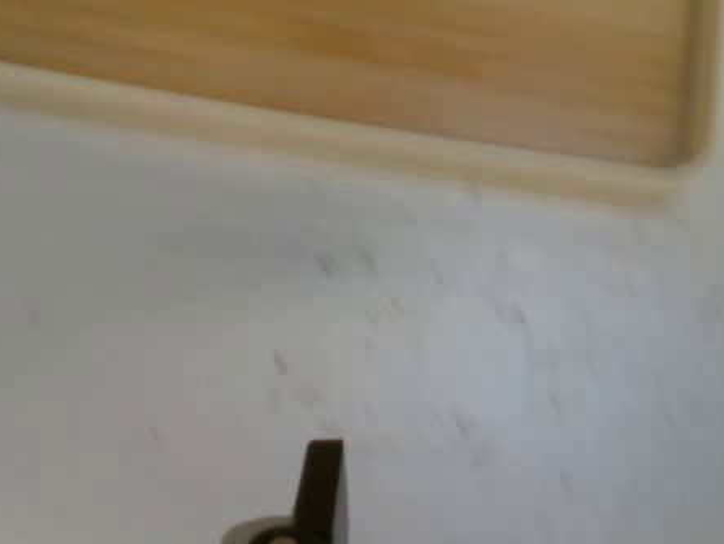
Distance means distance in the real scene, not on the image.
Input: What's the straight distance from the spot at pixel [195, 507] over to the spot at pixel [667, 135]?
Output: About 229 mm
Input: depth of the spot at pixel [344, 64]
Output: About 388 mm
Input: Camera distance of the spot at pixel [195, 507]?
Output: About 351 mm
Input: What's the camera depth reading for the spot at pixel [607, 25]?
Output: About 396 mm
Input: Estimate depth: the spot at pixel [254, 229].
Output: About 375 mm
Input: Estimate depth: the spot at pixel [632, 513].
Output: About 354 mm
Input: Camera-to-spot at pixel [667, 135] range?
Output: About 387 mm
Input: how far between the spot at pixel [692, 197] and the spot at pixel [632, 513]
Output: About 124 mm
